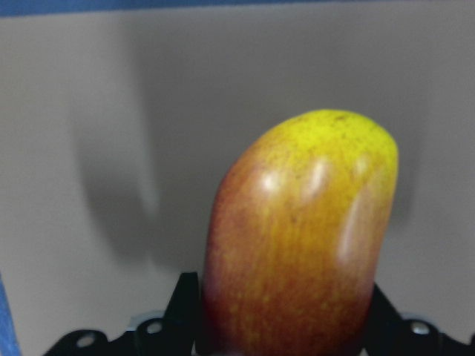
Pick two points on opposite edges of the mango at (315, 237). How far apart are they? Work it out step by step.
Physical span ≈ 6.1 cm
Endpoints: (211, 213), (378, 252)
Span in pixels = √((378 − 211)² + (252 − 213)²) = 171 px
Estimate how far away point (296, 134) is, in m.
0.118
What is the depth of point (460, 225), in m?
0.169
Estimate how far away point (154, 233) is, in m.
0.162
